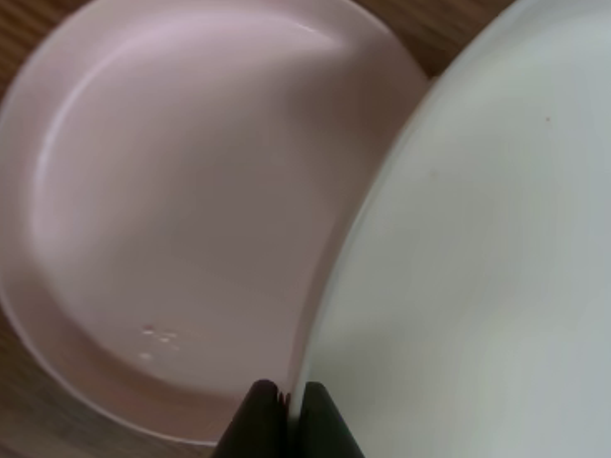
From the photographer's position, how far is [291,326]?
0.765ft

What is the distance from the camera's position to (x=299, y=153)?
231 mm

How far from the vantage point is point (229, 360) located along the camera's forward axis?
0.759ft

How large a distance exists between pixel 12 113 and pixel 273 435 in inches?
7.16

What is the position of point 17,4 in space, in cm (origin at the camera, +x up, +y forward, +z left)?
(9.4, 21.8, 12.1)

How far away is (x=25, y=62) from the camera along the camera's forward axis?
220 millimetres

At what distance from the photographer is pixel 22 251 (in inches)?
8.42

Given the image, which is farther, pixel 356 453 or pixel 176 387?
pixel 176 387

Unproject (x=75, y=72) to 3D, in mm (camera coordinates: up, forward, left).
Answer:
(64, 215, 94)

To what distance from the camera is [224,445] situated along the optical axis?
7.0 centimetres

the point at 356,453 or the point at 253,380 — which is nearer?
the point at 356,453

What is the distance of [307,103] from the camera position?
23.1cm

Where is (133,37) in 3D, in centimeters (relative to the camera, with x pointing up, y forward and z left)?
(7.9, 21.7, 7.0)

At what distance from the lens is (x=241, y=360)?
232 millimetres

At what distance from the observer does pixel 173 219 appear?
0.744 ft

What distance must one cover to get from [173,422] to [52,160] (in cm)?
11.8

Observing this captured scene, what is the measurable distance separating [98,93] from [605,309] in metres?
0.197

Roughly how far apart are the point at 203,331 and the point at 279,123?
3.71 inches

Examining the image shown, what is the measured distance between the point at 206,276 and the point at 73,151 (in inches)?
2.99

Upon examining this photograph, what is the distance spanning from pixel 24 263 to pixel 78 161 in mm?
47
